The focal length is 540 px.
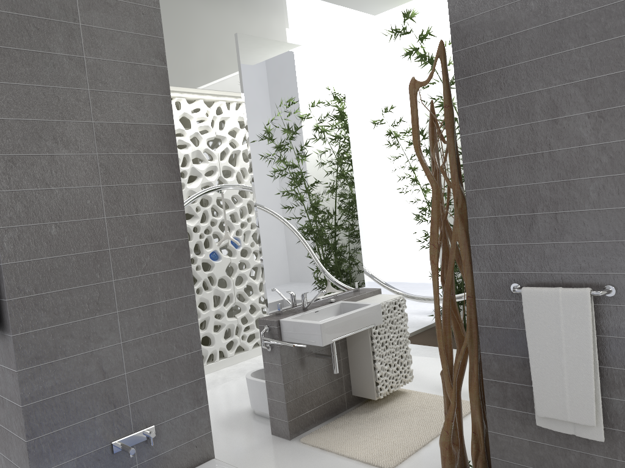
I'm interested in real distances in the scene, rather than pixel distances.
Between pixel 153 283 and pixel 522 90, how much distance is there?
6.05 ft

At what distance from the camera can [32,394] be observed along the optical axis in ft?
6.66

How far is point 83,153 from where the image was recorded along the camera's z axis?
2.21 meters

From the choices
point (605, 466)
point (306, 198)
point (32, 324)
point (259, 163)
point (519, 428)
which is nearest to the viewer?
point (32, 324)

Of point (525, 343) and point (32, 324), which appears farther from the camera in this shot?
point (525, 343)

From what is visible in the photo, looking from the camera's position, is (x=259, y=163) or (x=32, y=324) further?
(x=259, y=163)

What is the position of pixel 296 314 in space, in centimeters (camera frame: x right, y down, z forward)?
(-11, 57, 384)

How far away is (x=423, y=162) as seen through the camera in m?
2.83

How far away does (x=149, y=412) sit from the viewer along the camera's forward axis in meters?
2.37

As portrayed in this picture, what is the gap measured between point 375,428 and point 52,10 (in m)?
3.13

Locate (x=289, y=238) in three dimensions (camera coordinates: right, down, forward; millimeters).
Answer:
(-174, 34, 4000)

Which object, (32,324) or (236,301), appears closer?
(32,324)

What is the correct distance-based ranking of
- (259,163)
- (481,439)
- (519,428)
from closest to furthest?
(519,428), (481,439), (259,163)

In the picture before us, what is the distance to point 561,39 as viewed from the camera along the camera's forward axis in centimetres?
225

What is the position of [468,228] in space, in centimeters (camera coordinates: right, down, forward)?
(81, -3, 279)

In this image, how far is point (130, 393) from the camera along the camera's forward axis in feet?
7.57

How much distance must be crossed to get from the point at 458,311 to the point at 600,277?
35.4 inches

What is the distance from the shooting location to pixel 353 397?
4.25 m

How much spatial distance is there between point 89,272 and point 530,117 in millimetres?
1990

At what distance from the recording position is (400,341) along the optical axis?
4.28 m

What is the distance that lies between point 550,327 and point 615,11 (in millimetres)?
1299

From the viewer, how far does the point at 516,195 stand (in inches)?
96.8

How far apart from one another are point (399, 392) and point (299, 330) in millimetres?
1313
